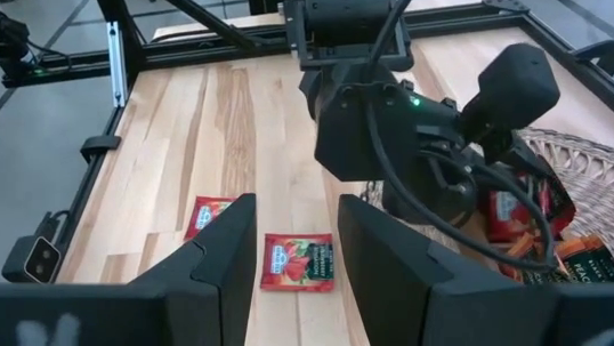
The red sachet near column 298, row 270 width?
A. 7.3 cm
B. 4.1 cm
A
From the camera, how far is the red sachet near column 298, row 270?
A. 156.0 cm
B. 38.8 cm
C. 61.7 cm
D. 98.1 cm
B
